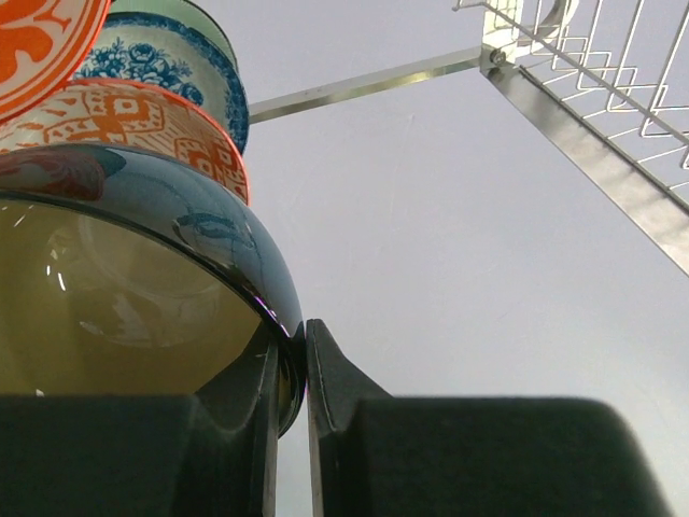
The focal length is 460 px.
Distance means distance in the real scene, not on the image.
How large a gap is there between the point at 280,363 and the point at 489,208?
1.800 feet

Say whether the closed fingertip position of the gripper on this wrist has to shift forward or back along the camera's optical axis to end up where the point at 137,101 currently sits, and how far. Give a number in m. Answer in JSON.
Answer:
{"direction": "forward", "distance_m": 0.049}

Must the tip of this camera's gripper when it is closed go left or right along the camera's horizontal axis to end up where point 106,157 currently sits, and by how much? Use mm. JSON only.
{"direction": "left", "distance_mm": 46}

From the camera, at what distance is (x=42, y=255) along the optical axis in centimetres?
15.9

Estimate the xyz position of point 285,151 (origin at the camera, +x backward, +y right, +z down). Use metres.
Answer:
(-0.603, -0.078, -0.140)

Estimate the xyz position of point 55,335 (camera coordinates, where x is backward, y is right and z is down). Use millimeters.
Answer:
(-167, -111, 30)

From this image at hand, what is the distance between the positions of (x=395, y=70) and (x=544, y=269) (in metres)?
0.355

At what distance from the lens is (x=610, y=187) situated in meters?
0.282

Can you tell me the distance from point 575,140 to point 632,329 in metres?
0.425

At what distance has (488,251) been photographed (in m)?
0.625

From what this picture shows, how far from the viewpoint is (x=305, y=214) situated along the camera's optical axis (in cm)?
60.9

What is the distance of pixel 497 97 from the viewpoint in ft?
2.026

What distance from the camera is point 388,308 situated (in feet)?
2.043

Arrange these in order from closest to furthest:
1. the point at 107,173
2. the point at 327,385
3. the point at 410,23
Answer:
1. the point at 327,385
2. the point at 107,173
3. the point at 410,23

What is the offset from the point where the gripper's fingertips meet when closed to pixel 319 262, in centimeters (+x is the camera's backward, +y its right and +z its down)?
(-46.5, -1.9, -1.5)

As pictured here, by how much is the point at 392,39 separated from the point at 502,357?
440 mm

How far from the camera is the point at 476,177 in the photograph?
619 millimetres

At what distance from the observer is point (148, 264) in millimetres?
165

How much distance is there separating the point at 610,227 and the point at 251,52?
0.520 metres

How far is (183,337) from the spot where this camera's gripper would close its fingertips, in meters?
0.052

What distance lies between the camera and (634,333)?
639 mm

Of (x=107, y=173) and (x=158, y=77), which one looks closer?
(x=107, y=173)

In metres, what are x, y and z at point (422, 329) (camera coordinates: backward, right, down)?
(-0.627, 0.102, 0.094)

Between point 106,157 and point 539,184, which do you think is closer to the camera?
point 106,157

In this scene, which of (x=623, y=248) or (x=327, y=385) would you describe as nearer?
(x=327, y=385)

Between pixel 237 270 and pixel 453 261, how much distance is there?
1.766 feet

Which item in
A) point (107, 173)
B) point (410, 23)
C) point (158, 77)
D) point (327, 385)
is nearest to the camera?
point (327, 385)
